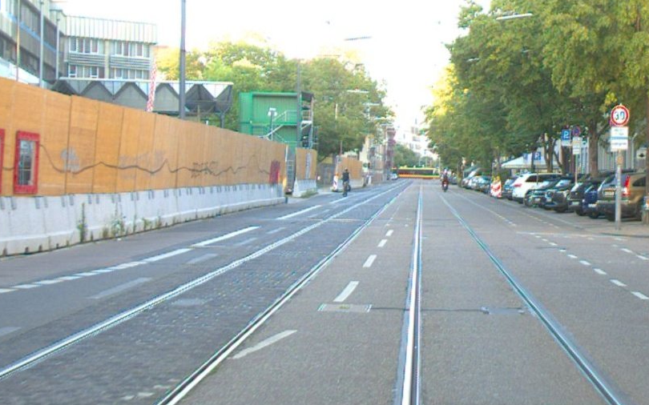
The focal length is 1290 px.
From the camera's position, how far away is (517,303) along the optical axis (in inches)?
583

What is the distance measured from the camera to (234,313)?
1356 cm

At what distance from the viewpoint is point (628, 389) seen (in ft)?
29.5

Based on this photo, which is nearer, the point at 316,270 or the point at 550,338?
the point at 550,338

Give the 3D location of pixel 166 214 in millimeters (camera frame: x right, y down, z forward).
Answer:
(-4430, 322, 36953)

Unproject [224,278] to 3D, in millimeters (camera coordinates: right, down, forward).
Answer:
(-1330, 984, 17617)

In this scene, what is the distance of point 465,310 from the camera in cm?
1401

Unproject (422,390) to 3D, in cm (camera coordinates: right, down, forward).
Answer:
(68, 125, 899)

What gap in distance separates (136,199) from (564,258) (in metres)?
14.4

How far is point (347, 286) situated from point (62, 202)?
1212cm

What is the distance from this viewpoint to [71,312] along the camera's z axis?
13506mm

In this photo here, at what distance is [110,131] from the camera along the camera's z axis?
101 ft

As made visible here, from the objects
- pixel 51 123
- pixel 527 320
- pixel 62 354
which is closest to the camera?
pixel 62 354

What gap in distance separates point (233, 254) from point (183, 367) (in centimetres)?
1262

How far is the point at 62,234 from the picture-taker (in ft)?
87.4

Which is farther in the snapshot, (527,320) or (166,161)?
(166,161)

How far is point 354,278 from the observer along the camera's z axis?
17.8 m

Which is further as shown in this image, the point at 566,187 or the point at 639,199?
the point at 566,187

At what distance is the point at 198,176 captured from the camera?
43.1 metres

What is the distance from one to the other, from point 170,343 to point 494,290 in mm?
6428

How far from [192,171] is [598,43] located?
44.4 ft

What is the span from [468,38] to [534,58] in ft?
15.0

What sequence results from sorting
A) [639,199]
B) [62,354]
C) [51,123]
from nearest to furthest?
[62,354], [51,123], [639,199]
